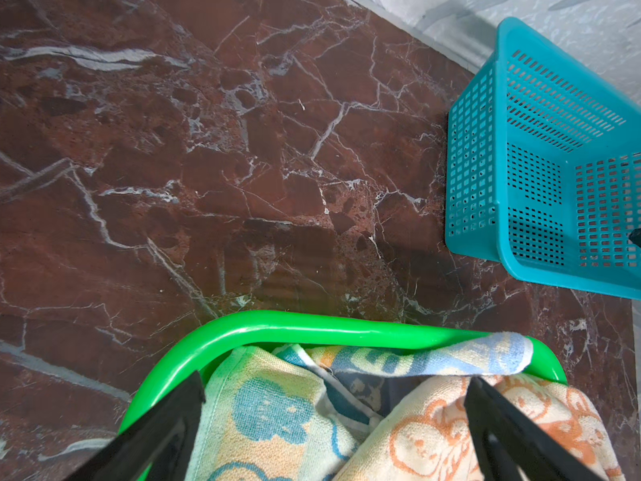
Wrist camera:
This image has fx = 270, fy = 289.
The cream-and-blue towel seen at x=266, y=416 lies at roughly 20.2 cm from the camera.
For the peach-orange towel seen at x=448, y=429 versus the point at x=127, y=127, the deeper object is the point at x=127, y=127.
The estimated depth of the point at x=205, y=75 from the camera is 26.5 cm.
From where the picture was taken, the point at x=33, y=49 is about 22.1 cm away.
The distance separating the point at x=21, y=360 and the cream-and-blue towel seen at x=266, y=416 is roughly 17.5 cm.
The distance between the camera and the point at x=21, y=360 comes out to 20.0 cm.
